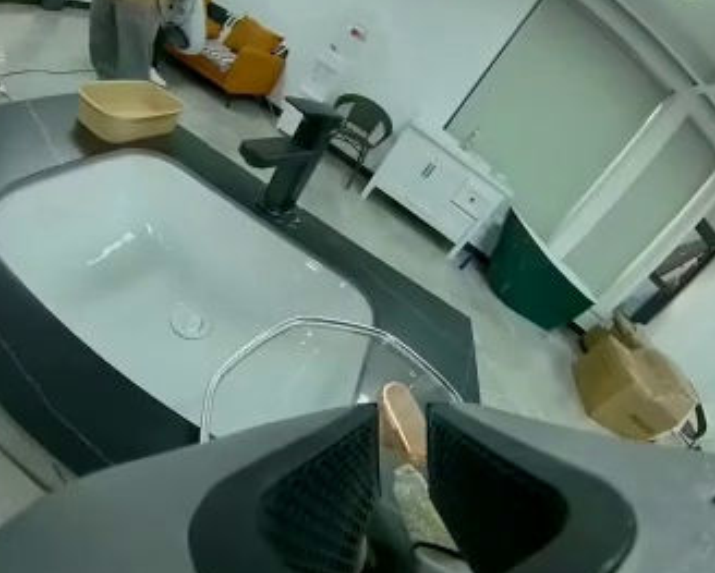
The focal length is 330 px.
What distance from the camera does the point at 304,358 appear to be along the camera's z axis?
36.2 centimetres

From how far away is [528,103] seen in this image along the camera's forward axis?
250.9cm

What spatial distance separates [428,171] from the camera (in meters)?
2.54

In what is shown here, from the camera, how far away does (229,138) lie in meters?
2.30

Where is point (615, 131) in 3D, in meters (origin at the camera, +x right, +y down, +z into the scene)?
(2.502, -1.472, 2.377)

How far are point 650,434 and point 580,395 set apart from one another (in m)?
0.78

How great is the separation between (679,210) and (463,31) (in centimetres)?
299.2

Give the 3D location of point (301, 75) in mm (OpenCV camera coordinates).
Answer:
(-549, -1873, 2590)

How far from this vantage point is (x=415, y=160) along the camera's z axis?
2.52 metres

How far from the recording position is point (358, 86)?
9.149ft

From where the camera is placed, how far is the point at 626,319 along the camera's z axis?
3.07 metres

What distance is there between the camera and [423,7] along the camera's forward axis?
2.29 m

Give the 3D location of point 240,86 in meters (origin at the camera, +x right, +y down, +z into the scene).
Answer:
(-1.106, -1.770, 2.600)

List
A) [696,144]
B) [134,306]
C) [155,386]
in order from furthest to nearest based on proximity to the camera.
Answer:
[696,144], [134,306], [155,386]

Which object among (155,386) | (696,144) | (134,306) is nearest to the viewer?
(155,386)

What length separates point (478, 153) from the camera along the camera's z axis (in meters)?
2.86

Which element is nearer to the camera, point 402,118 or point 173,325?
point 173,325

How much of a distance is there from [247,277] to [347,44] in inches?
112.80

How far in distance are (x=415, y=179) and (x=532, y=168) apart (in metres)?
1.28

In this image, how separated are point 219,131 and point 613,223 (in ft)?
12.54

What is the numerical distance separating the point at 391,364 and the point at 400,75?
3.06m
